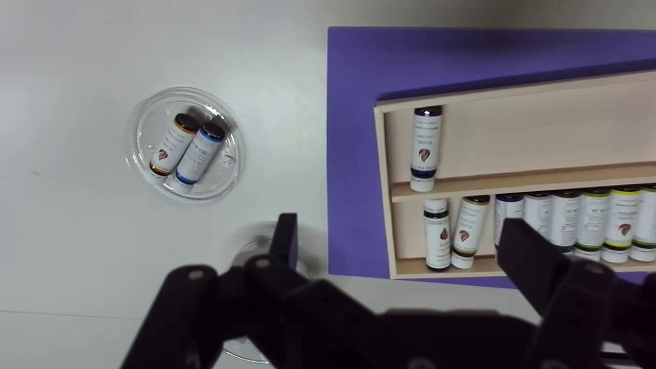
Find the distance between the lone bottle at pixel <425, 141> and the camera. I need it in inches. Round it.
13 in, roughly.

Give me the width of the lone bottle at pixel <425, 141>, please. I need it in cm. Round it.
It measures about 2 cm.

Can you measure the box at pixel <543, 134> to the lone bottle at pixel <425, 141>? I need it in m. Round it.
Around 0.11 m.

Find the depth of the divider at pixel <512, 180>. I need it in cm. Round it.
Roughly 35 cm.

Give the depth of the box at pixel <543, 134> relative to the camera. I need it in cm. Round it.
Depth: 34 cm.

